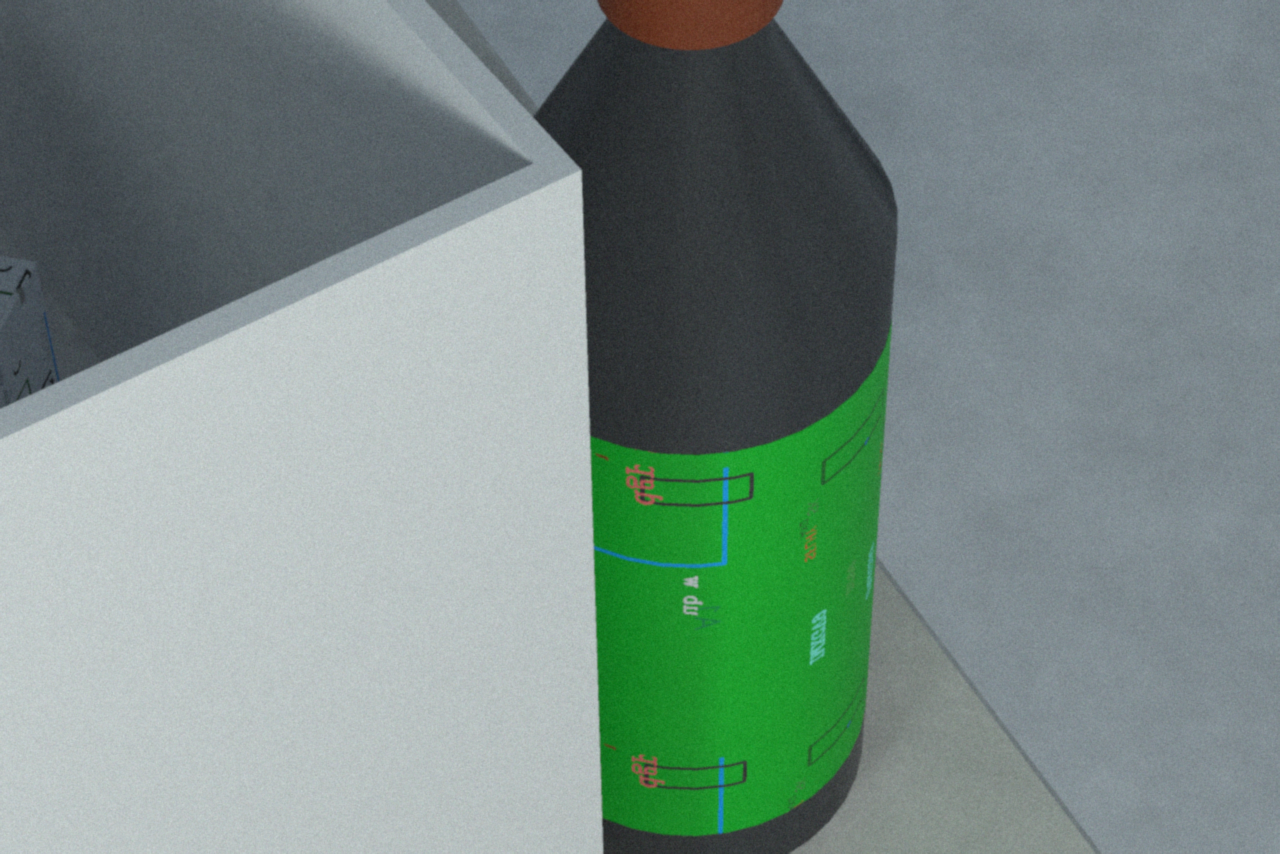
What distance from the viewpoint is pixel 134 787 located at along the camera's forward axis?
502mm

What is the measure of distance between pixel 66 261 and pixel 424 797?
0.220 metres

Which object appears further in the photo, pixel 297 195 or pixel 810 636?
pixel 810 636

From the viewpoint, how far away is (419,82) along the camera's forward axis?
0.494 m

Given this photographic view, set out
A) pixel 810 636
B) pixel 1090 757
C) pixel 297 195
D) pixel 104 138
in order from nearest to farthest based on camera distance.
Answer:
pixel 297 195, pixel 810 636, pixel 104 138, pixel 1090 757

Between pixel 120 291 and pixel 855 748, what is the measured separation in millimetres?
180

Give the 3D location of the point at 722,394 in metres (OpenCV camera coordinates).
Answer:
(0.013, -0.005, 0.546)

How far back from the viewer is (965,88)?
194.5cm

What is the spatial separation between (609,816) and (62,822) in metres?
0.166

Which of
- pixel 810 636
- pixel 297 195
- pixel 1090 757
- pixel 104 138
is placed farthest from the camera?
pixel 1090 757

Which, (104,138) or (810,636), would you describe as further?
(104,138)

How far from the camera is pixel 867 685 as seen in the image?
26.86 inches

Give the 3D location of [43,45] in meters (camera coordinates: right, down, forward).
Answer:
(-0.118, -0.076, 0.666)

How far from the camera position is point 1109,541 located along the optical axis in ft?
5.650

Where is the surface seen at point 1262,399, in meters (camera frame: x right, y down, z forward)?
(0.330, -0.015, 1.785)

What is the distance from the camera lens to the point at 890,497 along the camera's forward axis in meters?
1.743

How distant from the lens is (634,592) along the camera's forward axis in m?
0.587

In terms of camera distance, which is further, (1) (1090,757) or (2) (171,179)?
(1) (1090,757)

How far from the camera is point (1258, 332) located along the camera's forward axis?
1.817 metres

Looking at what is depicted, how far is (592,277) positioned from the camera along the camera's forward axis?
0.540 metres

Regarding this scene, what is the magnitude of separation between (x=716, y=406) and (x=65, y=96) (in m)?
0.185

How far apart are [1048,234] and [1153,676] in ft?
1.008
